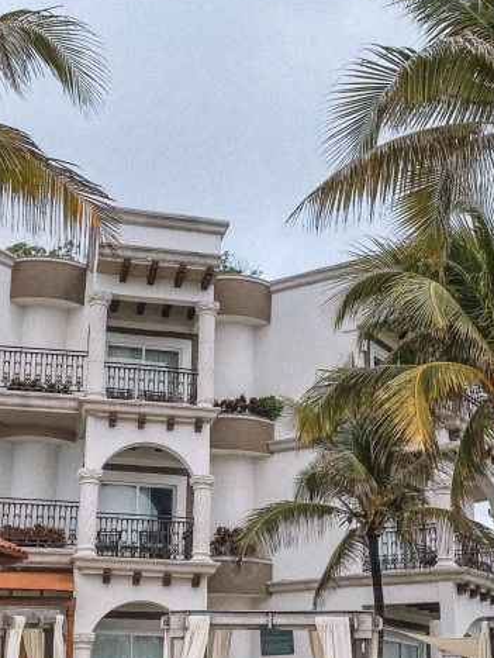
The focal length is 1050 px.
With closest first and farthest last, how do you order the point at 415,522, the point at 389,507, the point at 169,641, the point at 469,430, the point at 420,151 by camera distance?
the point at 169,641, the point at 420,151, the point at 469,430, the point at 389,507, the point at 415,522

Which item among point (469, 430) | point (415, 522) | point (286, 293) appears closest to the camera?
point (469, 430)

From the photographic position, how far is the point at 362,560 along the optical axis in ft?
80.2

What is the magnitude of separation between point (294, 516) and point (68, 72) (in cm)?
1281

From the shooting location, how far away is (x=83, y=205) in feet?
33.2

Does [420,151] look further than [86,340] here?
No

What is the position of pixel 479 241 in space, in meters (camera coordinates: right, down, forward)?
(3.24, -1.20, 14.82)

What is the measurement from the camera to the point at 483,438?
1538cm

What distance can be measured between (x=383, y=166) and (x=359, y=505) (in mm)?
9963

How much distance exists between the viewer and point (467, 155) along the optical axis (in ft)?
36.5

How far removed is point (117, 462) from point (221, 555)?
11.3 feet

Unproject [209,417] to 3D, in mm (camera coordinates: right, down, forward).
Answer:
(-894, 2097, 24639)

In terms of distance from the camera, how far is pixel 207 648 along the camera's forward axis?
33.1 feet

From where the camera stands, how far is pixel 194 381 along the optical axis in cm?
2548

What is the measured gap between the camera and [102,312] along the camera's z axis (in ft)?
82.1

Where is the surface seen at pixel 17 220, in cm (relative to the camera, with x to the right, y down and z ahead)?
(-220, -103, 1015)

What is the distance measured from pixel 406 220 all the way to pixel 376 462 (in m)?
7.13

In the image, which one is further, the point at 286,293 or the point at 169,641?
the point at 286,293

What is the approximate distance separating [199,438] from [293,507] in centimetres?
449

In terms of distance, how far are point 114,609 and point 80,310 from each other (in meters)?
7.77

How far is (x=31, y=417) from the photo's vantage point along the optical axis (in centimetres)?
2474

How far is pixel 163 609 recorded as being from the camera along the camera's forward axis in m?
23.9

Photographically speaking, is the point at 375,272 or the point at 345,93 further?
the point at 375,272
